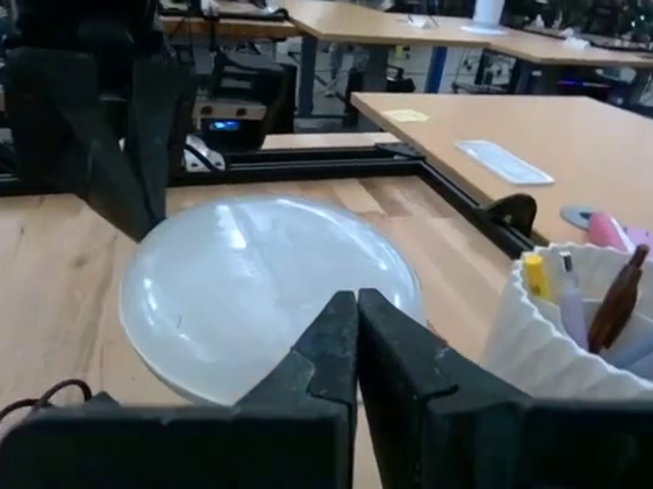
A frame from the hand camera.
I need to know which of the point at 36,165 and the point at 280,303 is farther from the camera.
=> I'd go with the point at 36,165.
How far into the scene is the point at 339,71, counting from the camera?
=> Roughly 3239 millimeters.
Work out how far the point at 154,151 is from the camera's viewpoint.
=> I'd say 174 millimeters.
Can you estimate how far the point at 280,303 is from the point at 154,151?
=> Best guess: 87 millimeters.
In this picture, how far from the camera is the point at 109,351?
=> Depth: 317 millimeters.
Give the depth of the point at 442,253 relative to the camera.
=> Maybe 467 millimeters.
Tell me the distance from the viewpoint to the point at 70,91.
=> It's 165 millimeters away.
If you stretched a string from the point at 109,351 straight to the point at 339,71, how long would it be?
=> It comes to 3233 millimeters.
